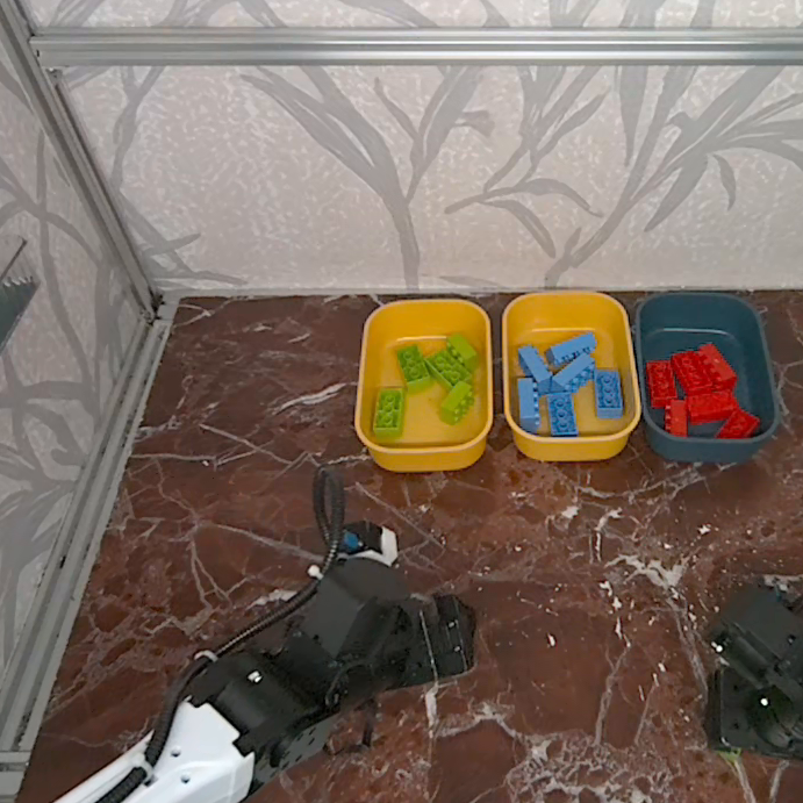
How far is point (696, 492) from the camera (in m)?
1.029
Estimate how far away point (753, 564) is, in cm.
96.8
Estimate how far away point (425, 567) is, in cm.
96.4
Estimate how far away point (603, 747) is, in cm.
83.8
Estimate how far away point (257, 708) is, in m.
0.577
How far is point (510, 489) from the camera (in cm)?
102.9
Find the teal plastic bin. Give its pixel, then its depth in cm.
(747, 348), 113.7 cm
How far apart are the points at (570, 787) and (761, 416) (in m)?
0.489
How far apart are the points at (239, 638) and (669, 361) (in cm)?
66.7
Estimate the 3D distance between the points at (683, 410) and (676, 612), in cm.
25.8
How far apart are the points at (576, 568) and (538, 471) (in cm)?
13.7
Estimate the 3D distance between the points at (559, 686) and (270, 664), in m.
0.357
